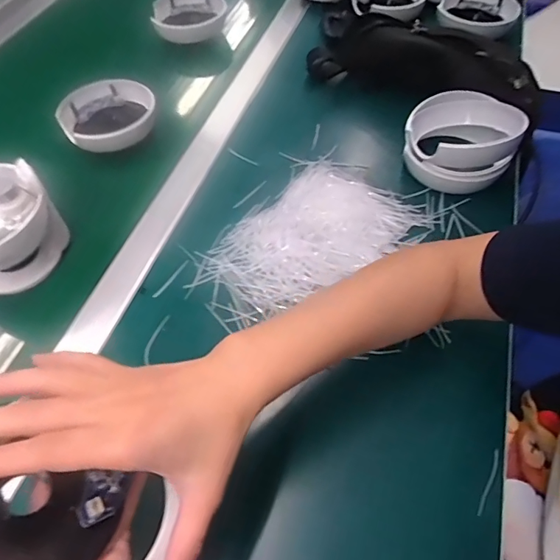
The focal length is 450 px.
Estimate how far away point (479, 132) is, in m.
0.471
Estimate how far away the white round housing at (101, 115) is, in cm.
57.4
